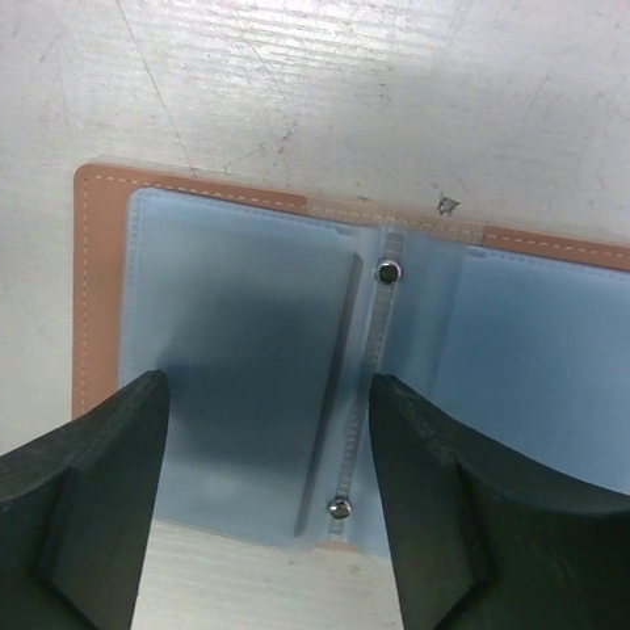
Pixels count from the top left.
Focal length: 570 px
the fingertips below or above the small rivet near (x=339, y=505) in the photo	Above.
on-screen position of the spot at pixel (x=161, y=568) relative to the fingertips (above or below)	Below.
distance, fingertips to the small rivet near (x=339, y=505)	4.5 cm.
